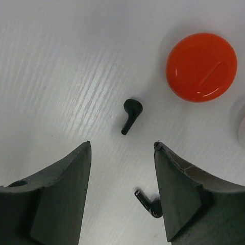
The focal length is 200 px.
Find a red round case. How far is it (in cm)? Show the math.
Pixel: (201, 66)
Edges: (166, 67), (236, 67)
Apparent span = 236 − 166 = 70 px
True span ≈ 4.8 cm
Depth = focal length × true span / apparent span = 200 × 4.8 / 70 = 13.7 cm
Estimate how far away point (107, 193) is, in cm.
20.0
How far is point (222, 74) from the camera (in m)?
0.139
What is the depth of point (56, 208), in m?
0.071
